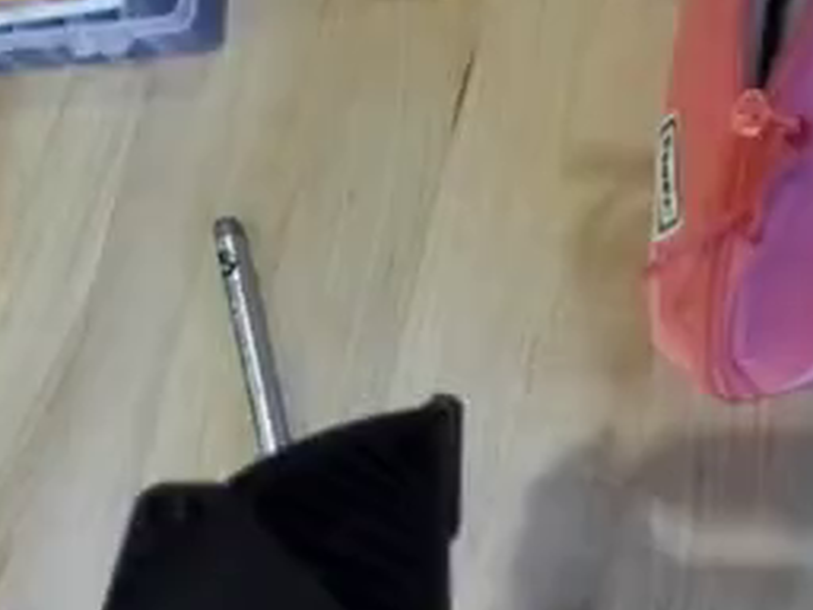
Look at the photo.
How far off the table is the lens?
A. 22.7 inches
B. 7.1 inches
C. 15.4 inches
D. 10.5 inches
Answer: C
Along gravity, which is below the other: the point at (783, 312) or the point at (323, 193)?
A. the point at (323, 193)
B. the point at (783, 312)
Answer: A
